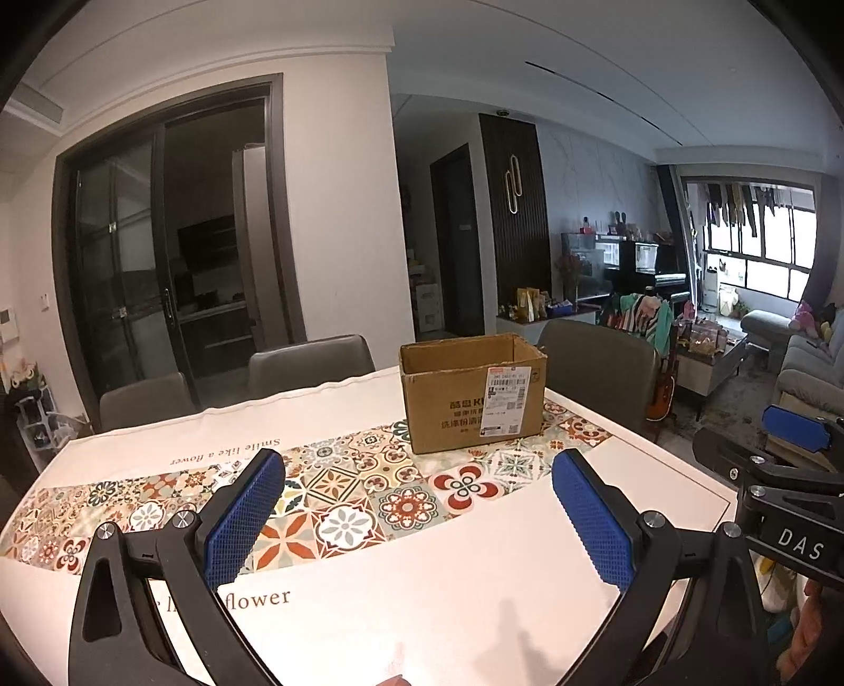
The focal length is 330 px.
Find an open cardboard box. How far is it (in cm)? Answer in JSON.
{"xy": [472, 393], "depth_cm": 48.8}
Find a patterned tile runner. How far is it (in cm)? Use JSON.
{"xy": [338, 491], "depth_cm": 45.1}
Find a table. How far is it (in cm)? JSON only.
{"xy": [475, 581], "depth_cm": 28.7}
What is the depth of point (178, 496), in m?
0.419
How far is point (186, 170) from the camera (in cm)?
222.1
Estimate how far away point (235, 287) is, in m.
3.159
